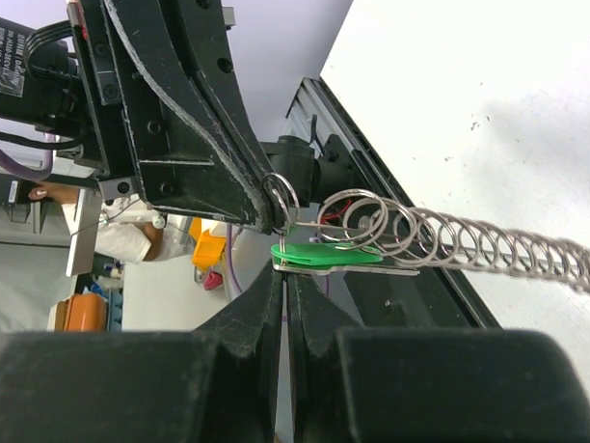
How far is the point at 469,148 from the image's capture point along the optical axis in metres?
0.385

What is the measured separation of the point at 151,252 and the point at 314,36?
1142mm

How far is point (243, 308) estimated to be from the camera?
92 mm

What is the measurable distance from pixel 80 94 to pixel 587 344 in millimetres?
387

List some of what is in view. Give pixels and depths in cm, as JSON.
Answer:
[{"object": "key", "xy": [333, 253], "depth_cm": 12.4}]

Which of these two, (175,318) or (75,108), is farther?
(175,318)

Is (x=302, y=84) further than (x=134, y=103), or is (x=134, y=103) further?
(x=302, y=84)

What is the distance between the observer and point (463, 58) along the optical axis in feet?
1.329

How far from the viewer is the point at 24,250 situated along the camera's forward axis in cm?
259.7

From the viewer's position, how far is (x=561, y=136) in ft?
1.005

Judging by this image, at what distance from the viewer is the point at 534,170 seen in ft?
1.060

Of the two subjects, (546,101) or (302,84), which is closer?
(546,101)

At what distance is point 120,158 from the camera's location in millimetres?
191

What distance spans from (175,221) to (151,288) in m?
1.489

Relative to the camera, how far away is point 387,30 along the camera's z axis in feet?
1.745

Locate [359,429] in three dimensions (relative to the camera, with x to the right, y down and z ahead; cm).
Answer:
(0.5, 1.6, 2.9)

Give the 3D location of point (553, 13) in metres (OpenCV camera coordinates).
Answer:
(0.223, -0.179, 0.324)

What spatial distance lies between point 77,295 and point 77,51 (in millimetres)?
2560
